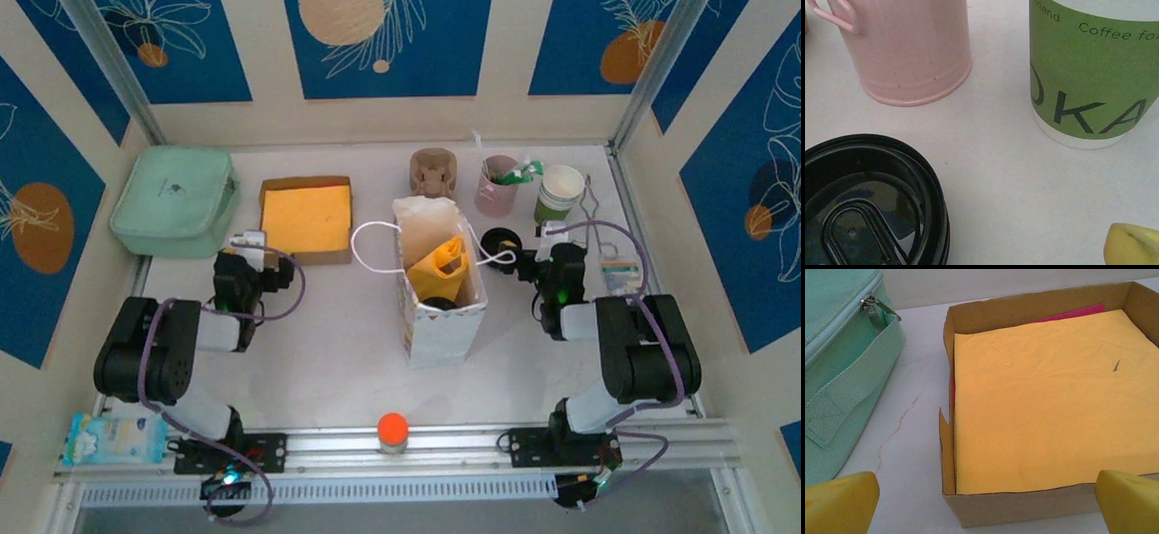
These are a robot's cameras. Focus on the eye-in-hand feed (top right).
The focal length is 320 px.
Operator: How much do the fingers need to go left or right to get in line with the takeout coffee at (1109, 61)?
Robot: Right: 65 mm.
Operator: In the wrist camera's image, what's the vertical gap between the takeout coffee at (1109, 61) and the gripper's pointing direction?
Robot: Up: 38 mm.
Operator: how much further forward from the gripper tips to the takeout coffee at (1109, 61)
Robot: 59 mm.
